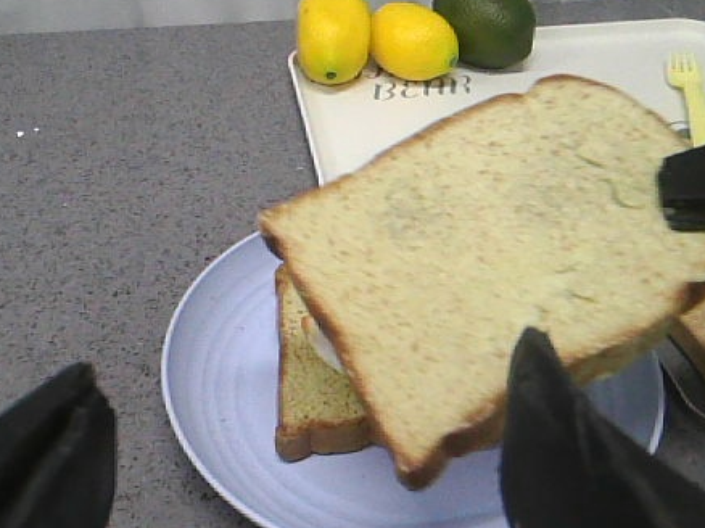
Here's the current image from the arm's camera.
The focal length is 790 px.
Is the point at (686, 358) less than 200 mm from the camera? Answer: No
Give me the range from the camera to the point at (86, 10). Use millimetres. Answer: Approx. 698 mm
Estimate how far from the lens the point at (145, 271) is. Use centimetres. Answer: Approx. 45.2 cm
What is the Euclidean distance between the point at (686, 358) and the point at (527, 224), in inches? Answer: Approx. 7.1 in
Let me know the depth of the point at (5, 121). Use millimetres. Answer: Approx. 582 mm
